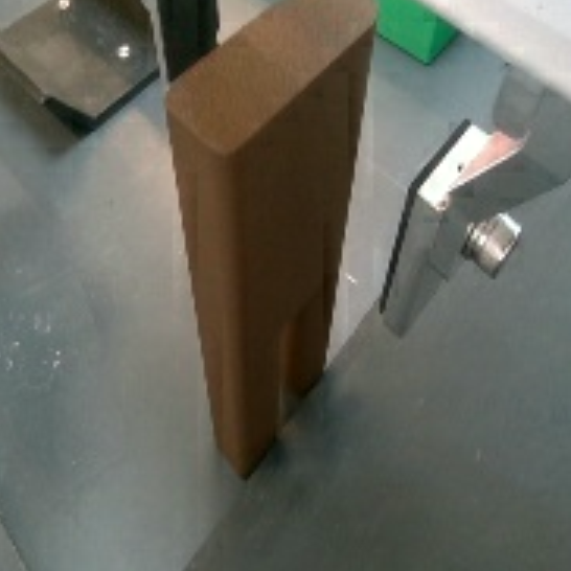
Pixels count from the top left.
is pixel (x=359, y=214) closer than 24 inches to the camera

Yes.

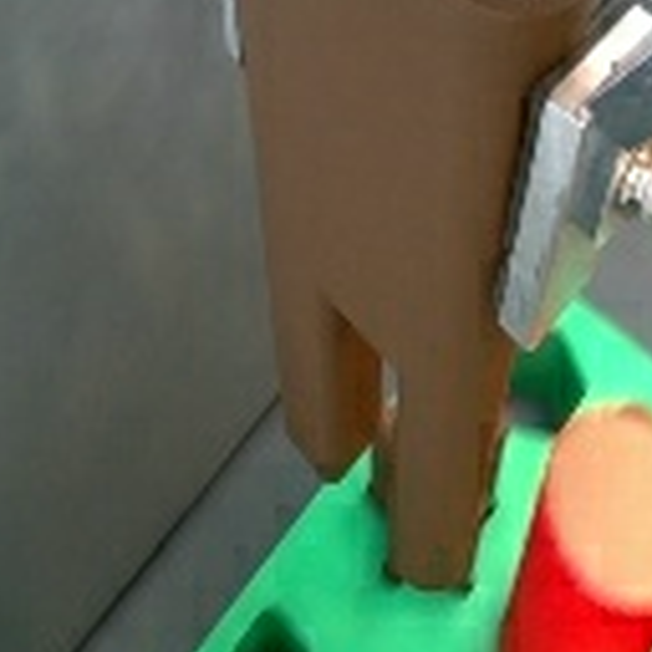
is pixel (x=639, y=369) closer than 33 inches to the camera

Yes.

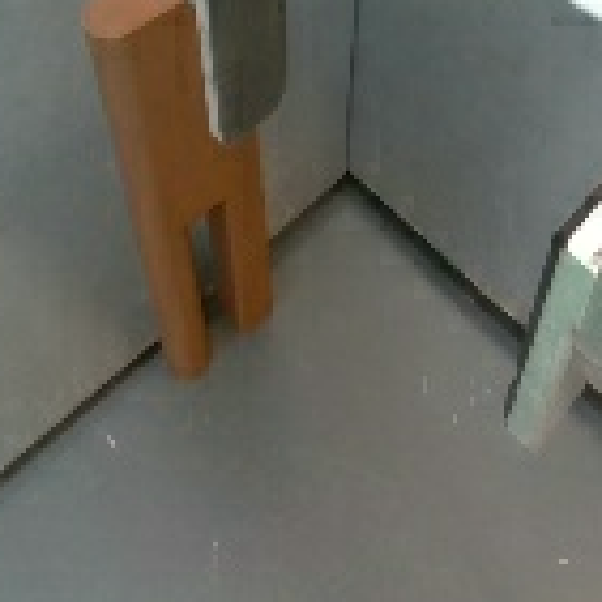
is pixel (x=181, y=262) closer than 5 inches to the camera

No.

